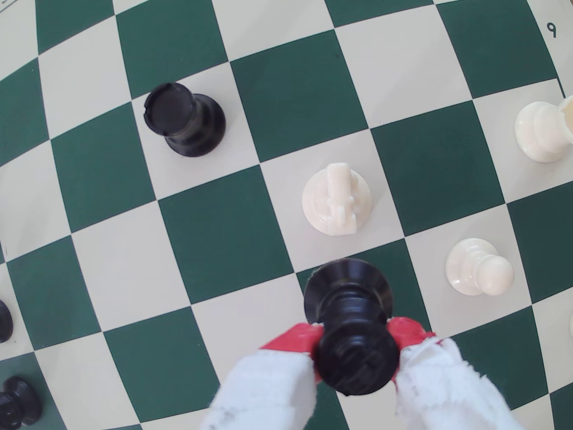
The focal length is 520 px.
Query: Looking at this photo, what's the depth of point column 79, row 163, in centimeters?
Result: 17.4 centimeters.
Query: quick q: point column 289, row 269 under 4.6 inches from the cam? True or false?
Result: False.
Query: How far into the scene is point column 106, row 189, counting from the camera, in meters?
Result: 0.173 meters.
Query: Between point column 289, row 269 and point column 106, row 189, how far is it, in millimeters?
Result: 71 millimeters.
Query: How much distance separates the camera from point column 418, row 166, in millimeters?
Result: 166 millimeters.
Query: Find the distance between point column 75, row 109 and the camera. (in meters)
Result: 0.174 meters.
